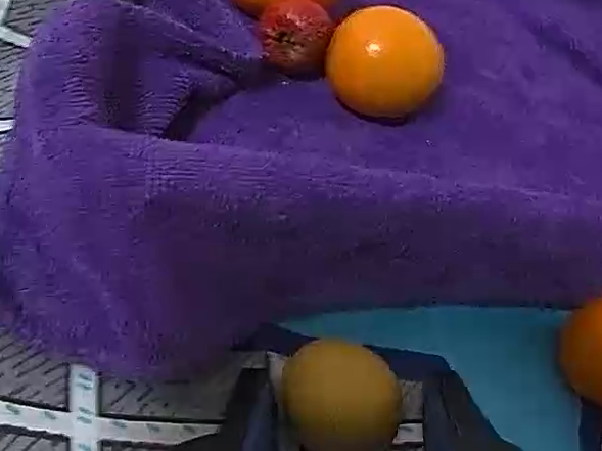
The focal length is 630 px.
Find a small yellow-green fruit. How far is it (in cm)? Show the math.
Location: (339, 402)
Endpoints: (276, 385), (399, 420)
Apparent span = √((399 − 276)² + (420 − 385)²) = 128 px
Physical span ≈ 2.4 cm
Depth = focal length × physical span / apparent span = 630 × 2.4 / 128 = 11.8 cm
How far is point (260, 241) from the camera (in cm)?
12.0
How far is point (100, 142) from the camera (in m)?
0.10
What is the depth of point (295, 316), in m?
0.14
